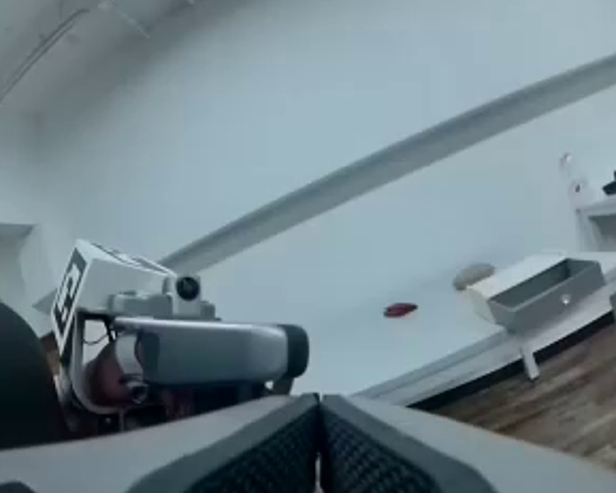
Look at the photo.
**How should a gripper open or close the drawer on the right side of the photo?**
Grasp the small round knob on its front and pull or push gently in a straight line.

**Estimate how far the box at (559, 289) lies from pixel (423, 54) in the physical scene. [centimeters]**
145

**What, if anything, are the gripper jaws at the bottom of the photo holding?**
Nothing can be seen held in the jaws, which appear closed together.

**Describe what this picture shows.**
A tilted wrist-camera view shows gripper jaws in front, a grey device with a black-and-white marker cube on the left, and a white surface with a red object, a beige object and an open grey drawer on the right.

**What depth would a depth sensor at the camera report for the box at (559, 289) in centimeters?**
56

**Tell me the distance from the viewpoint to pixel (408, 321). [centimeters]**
107

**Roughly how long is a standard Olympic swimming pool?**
50 metres

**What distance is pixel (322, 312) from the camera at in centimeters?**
177

